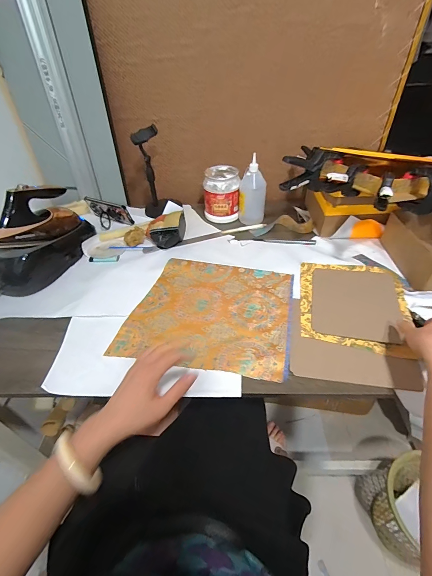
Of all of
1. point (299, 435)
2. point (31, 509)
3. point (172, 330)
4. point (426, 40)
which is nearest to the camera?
point (31, 509)

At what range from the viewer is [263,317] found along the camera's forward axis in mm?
601

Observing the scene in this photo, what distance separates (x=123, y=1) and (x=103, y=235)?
0.59m

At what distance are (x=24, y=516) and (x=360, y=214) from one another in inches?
33.29

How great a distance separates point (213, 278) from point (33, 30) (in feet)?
2.55

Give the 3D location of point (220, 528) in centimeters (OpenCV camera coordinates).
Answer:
(0.6, 30.7, 36.5)

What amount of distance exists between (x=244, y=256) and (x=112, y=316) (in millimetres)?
364

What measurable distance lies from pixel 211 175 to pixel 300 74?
357 millimetres

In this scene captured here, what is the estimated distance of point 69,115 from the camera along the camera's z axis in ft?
2.71

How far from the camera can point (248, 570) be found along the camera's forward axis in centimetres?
31.5

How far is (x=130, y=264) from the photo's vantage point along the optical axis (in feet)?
2.47

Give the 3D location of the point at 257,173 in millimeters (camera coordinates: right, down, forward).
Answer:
(116, -319, 791)

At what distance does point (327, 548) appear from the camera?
86.7 cm

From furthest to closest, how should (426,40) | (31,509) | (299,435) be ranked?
1. (299,435)
2. (426,40)
3. (31,509)

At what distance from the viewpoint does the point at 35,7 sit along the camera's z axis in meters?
0.70

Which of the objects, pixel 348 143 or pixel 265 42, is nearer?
pixel 265 42

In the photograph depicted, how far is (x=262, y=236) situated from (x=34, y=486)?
0.71 m

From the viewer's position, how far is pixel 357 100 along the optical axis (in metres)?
0.81

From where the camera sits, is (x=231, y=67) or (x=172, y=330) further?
(x=231, y=67)

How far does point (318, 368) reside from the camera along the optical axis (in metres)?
0.51

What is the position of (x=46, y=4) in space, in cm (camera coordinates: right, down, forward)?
(-41.6, -69.7, 70.0)

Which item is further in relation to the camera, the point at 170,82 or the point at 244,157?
the point at 244,157

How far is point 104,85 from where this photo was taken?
80.2 centimetres
